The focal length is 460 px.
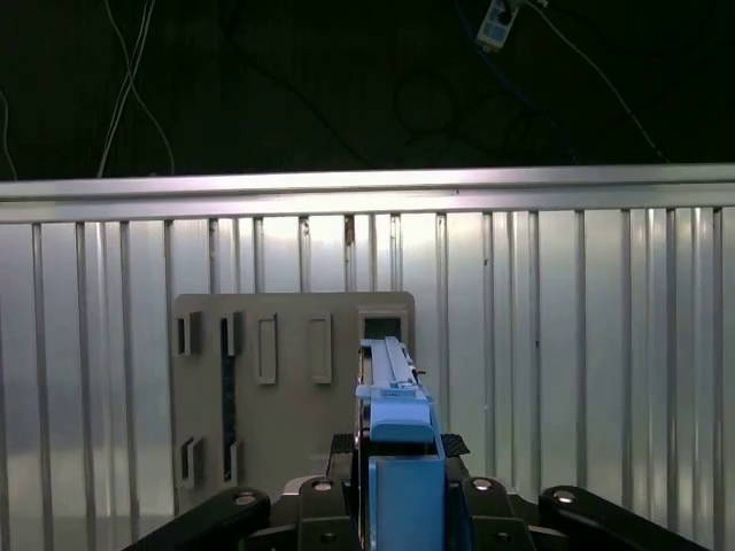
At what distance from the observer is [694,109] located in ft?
3.965

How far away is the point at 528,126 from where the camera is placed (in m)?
1.213

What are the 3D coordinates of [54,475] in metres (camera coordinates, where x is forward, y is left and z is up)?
(0.408, 0.281, -0.177)

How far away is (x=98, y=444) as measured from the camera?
0.407 meters

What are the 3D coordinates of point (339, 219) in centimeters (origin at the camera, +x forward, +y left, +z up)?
(39.9, 2.2, 5.3)

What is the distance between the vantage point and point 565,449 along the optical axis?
15.61 inches

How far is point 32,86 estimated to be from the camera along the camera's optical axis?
4.118 feet

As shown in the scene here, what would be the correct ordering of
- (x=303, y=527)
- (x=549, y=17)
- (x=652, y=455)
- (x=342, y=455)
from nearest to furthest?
(x=303, y=527)
(x=342, y=455)
(x=652, y=455)
(x=549, y=17)

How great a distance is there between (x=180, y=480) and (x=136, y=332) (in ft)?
0.438

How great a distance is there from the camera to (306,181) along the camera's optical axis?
1.307 feet

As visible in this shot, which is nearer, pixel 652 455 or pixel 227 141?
pixel 652 455

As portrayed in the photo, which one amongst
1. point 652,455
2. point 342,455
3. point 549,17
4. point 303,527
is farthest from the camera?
point 549,17

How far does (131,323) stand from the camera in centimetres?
40.7

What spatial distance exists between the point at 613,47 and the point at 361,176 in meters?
1.175

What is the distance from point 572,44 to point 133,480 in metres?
1.370

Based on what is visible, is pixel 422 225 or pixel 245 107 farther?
pixel 245 107

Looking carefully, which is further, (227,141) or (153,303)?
(227,141)

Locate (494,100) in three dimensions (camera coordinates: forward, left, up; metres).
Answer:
(1.213, -0.347, 0.482)

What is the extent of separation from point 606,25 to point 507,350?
1.212 meters

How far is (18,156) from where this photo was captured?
125.6 cm

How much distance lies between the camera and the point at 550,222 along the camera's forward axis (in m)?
0.394

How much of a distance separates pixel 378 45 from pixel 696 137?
2.917 feet

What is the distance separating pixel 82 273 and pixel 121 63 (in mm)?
1114
